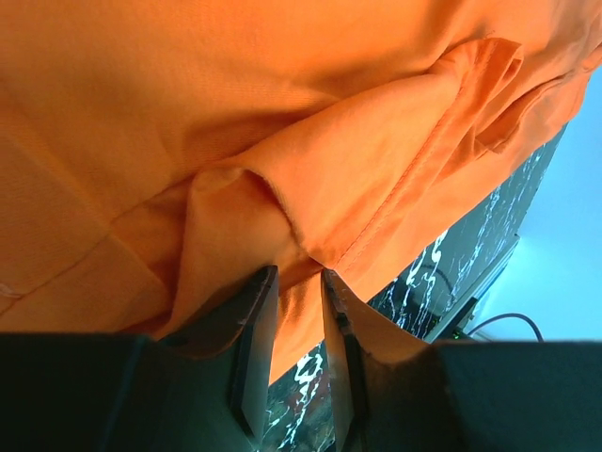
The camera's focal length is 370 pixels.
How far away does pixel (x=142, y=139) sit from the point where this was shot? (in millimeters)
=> 90 millimeters.
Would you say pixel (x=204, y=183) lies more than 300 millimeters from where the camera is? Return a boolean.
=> False
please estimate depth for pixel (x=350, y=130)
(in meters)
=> 0.129 meters.
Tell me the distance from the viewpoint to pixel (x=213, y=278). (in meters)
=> 0.115 meters.
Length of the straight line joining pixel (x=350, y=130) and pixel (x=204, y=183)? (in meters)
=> 0.056 meters.
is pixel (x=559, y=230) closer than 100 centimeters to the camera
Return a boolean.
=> True
